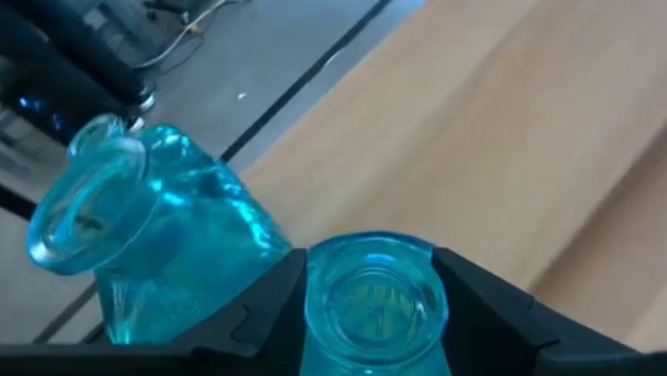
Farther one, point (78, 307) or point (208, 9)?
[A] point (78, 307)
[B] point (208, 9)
B

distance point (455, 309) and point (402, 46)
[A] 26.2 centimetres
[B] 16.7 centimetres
A

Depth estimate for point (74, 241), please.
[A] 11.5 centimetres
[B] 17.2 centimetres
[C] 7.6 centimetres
A

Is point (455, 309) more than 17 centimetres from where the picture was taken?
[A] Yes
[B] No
B

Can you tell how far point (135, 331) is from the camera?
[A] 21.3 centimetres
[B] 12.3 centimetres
B

